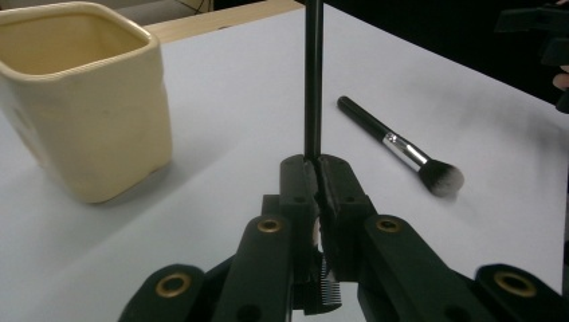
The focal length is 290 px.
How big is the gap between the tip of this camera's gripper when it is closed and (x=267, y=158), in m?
0.169

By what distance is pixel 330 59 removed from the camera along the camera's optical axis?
1.474 ft

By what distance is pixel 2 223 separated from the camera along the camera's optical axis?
195 mm

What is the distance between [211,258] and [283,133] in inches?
6.00

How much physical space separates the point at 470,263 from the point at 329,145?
0.164m

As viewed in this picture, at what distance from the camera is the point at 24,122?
164mm

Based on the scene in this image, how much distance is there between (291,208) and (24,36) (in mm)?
215

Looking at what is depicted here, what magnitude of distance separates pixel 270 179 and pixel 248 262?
0.668ft

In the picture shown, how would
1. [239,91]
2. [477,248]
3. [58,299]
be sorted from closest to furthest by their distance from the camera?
[58,299] < [477,248] < [239,91]

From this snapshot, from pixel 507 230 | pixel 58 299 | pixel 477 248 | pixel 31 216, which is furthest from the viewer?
pixel 507 230

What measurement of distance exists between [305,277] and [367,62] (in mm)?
444

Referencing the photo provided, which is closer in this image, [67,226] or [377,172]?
[67,226]

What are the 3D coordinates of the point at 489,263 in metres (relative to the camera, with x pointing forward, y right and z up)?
(0.243, 0.172, -0.087)

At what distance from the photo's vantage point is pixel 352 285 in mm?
208

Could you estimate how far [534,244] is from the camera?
0.875 feet

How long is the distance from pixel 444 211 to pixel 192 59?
342mm

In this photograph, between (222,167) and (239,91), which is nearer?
(222,167)

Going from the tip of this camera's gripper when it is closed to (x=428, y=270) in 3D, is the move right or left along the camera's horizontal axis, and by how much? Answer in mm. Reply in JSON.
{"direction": "right", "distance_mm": 19}

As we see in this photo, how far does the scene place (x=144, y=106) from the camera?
0.192m

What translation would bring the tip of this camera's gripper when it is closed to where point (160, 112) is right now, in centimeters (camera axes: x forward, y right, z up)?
(9.4, -9.8, 4.2)

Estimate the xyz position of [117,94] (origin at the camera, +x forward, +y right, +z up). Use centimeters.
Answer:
(17.0, -9.8, 3.9)

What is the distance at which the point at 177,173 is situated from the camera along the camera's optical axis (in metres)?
0.249

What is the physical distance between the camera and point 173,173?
248 millimetres

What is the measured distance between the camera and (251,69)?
1.277ft

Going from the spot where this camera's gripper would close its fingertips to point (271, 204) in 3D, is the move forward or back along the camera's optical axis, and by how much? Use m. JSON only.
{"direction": "back", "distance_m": 0.026}

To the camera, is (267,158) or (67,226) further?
(267,158)

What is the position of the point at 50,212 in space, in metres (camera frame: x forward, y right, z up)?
(0.205, -0.167, -0.037)
